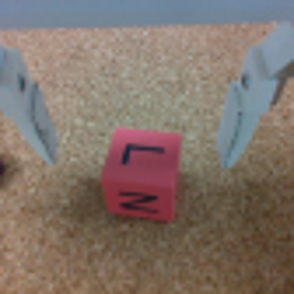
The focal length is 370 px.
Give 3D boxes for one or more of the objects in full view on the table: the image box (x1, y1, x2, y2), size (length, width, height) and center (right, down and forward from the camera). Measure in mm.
- red letter cube: [102, 126, 182, 220]; [36, 34, 34]; [-1, 15, 194] mm

